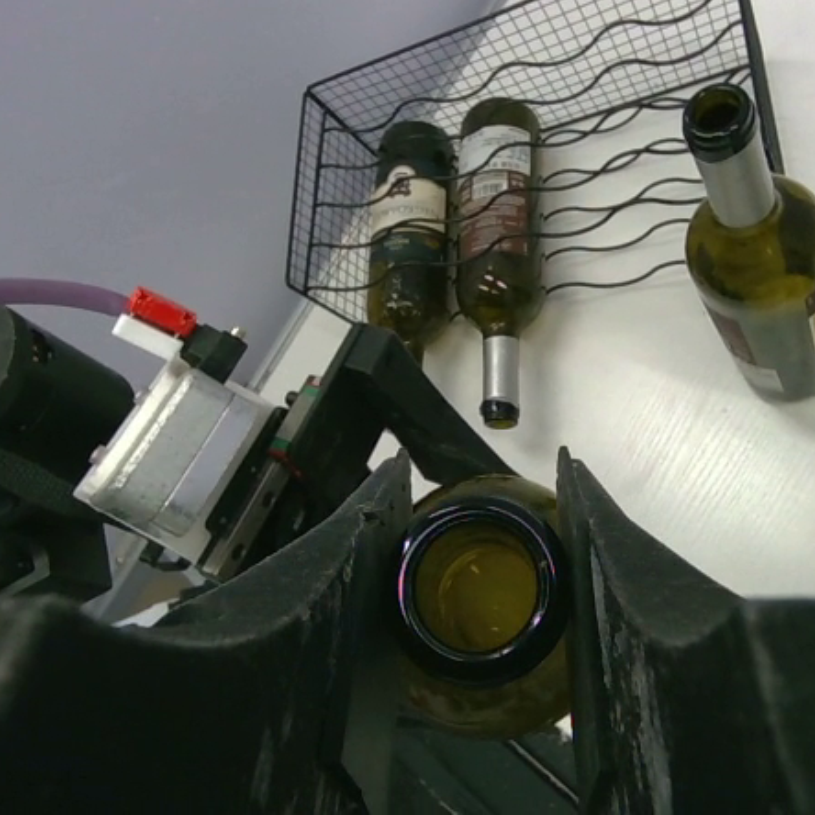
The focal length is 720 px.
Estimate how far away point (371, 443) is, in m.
0.295
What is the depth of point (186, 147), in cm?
64.2
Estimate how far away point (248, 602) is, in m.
0.078
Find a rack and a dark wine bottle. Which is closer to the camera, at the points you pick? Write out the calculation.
Rack: at (608, 52), depth: about 69.2 cm
Dark wine bottle: at (498, 281), depth: about 57.1 cm
Depths: 57.1 < 69.2
Closer to the camera: dark wine bottle
